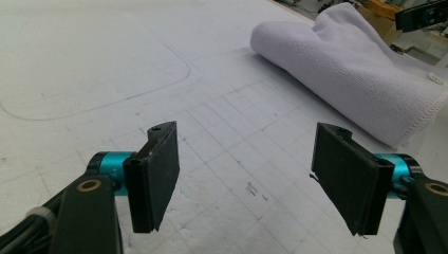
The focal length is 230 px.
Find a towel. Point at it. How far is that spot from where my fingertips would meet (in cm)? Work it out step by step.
Where the fingertips would meet: at (243, 142), depth: about 11.4 cm
Towel: at (358, 68), depth: about 20.6 cm
Forward = object depth - fingertip depth = 20.6 - 11.4 = 9.2 cm
Right of the fingertips: about 11.2 cm
Down from the fingertips: about -6.0 cm
Total distance = sqrt(forward^2 + right^2 + down^2) = sqrt(9.2^2 + 11.2^2 + (-6.0)^2) = 15.7 cm
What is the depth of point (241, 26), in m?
0.34
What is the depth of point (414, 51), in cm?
280.4
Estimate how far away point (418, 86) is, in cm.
18.7
